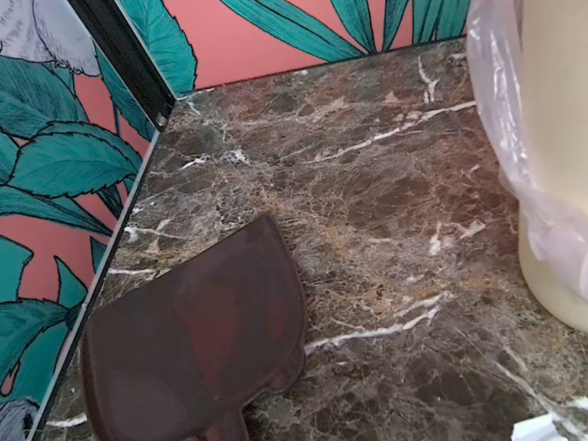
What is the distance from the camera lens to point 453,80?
0.409m

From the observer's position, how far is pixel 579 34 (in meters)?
0.122

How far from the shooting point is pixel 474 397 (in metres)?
0.241

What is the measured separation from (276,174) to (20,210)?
21.8 centimetres

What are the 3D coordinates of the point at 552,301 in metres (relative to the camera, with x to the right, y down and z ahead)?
(0.150, 0.044, 0.239)

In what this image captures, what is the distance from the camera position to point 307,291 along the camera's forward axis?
0.326m

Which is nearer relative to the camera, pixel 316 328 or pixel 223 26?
pixel 316 328

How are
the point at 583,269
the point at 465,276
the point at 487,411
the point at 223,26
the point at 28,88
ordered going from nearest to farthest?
the point at 583,269, the point at 487,411, the point at 465,276, the point at 28,88, the point at 223,26

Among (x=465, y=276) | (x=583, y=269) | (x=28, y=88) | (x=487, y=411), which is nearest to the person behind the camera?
(x=583, y=269)

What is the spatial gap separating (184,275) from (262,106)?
197mm

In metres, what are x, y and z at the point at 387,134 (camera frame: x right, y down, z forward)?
(0.086, -0.072, 0.395)

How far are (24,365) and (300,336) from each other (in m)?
0.257

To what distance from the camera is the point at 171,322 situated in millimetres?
347

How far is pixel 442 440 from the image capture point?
23.5 centimetres

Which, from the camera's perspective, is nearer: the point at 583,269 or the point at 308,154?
the point at 583,269

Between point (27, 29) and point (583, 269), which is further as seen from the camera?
point (27, 29)

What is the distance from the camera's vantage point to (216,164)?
1.473 ft

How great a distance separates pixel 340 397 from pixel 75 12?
45.7 cm

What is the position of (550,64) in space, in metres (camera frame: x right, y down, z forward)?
(0.087, -0.050, 0.143)

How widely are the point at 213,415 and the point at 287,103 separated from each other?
11.86 inches

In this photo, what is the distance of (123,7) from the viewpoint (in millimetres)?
522

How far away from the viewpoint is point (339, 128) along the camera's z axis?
1.384 feet

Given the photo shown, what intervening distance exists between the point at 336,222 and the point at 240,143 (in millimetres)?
153
